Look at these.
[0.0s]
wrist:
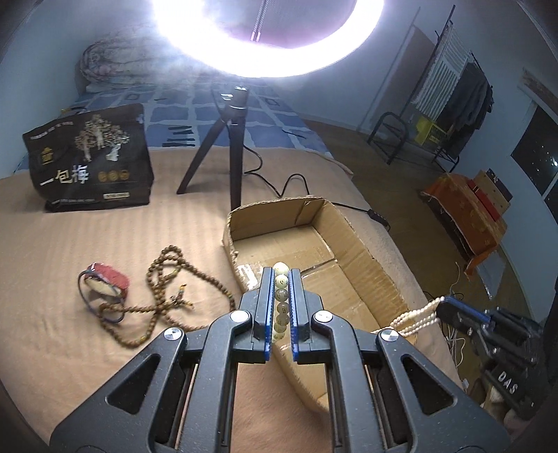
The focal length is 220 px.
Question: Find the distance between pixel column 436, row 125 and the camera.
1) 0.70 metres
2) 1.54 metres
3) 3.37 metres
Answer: 2

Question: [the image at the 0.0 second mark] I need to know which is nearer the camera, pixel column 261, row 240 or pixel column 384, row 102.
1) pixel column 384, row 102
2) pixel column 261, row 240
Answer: 2

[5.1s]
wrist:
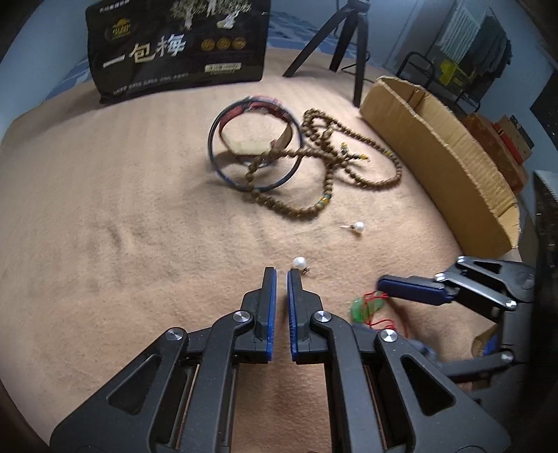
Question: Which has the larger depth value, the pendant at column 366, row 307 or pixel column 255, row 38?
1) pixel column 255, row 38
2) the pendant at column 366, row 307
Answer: 1

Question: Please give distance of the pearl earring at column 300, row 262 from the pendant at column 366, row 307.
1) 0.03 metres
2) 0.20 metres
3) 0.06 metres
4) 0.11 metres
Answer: 3

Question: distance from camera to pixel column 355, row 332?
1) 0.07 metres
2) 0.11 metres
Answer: 1

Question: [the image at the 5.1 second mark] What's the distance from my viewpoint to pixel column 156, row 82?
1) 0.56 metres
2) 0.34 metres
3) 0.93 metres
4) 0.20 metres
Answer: 4

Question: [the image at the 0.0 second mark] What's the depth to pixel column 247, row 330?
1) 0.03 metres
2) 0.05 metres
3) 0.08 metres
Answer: 3

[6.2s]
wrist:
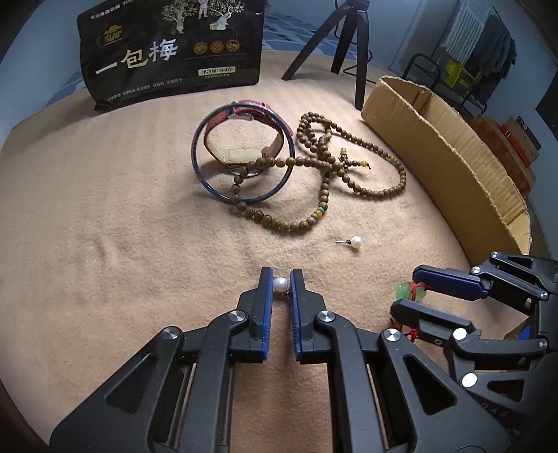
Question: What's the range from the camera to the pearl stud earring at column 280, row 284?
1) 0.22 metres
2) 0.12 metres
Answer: 2

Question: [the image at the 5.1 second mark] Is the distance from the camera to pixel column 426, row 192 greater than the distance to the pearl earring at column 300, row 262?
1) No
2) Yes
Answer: 2

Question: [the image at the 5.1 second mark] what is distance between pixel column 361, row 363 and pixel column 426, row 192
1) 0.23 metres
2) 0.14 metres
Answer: 1

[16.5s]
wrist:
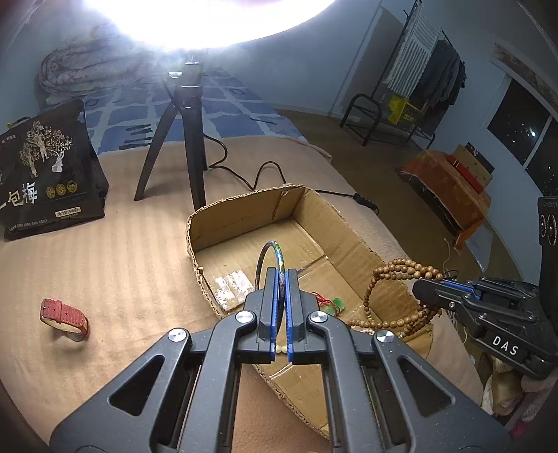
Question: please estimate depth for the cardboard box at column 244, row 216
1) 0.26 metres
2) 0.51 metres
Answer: 1

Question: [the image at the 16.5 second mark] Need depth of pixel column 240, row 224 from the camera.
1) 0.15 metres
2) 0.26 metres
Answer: 2

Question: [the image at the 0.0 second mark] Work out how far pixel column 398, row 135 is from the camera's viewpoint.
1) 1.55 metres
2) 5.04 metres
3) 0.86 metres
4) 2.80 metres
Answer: 1

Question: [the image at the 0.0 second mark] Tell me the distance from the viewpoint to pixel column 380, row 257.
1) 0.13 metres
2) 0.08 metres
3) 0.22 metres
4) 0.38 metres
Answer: 4

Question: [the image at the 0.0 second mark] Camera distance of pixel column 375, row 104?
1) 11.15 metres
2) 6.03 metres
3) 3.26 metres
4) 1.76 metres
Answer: 4

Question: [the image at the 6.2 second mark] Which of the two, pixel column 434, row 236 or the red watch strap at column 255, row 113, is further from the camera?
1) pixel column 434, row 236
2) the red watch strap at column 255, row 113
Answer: 1

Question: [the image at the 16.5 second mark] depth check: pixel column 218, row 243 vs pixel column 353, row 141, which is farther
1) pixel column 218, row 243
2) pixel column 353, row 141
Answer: 2

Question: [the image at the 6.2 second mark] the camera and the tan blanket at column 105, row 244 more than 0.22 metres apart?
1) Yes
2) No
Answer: 2

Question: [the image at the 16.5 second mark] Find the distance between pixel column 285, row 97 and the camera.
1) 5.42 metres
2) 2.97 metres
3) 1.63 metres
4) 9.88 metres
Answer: 3

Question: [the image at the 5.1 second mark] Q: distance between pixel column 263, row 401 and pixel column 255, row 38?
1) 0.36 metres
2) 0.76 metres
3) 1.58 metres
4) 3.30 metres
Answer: 1

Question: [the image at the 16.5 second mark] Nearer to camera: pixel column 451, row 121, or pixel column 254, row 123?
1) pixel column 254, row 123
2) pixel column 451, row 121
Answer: 1

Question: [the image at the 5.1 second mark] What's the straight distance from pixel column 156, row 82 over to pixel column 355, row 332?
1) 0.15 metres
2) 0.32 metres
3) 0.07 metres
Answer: 2

